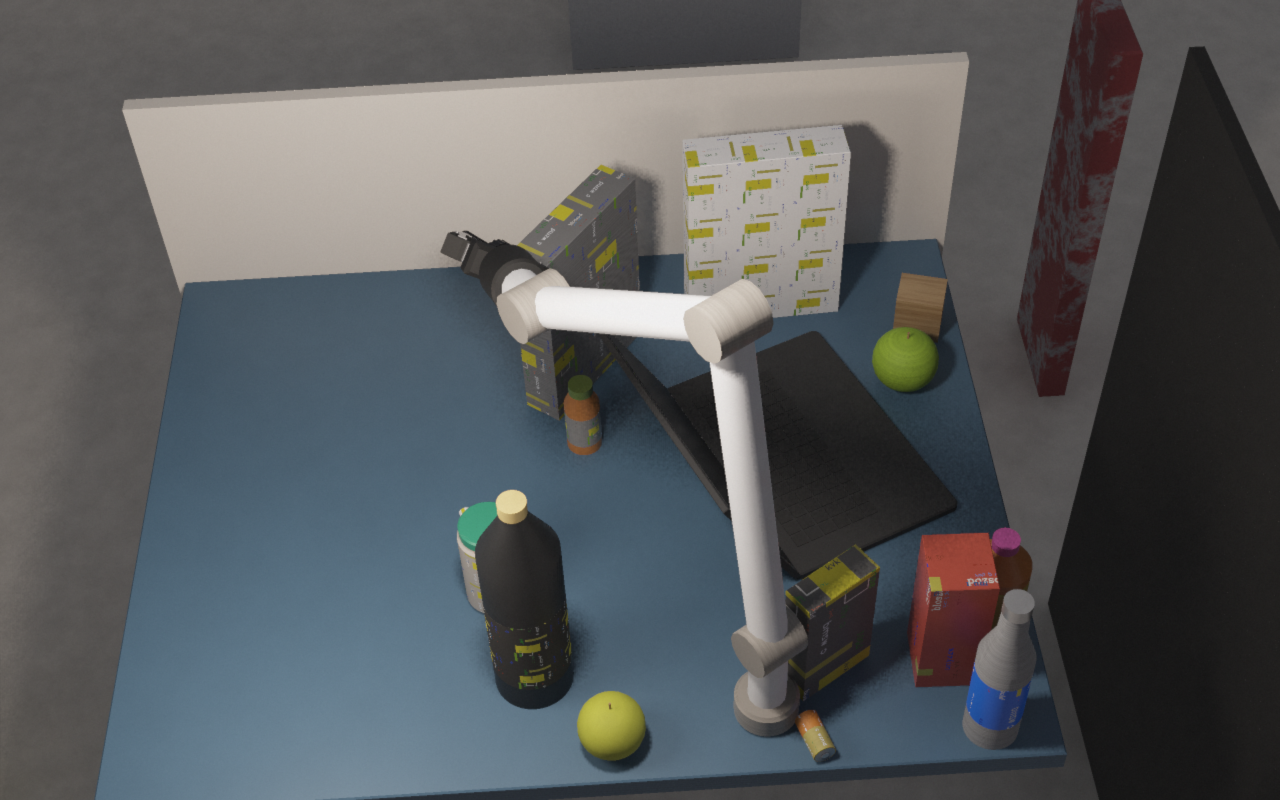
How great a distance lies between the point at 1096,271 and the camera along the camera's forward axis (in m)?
3.664

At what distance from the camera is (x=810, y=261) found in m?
2.222

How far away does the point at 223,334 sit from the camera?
2.300m

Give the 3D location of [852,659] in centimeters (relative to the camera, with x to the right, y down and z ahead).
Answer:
(23.6, 28.8, 190.8)

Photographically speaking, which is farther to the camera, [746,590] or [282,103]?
[282,103]

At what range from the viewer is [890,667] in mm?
1920

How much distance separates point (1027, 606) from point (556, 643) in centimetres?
49.2

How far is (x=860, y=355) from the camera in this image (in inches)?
88.24

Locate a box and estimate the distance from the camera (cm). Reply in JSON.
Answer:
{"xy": [767, 215], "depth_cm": 215.4}

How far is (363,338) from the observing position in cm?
228.8

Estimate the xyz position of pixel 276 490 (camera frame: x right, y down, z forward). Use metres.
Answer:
(-0.447, 0.111, 2.116)

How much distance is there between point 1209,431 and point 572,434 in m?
0.816

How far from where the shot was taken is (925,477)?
2.086 m

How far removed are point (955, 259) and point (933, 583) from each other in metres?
2.026

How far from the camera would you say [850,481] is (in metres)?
2.085

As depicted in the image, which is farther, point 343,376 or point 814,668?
point 343,376

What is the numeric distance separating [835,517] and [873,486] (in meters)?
0.068
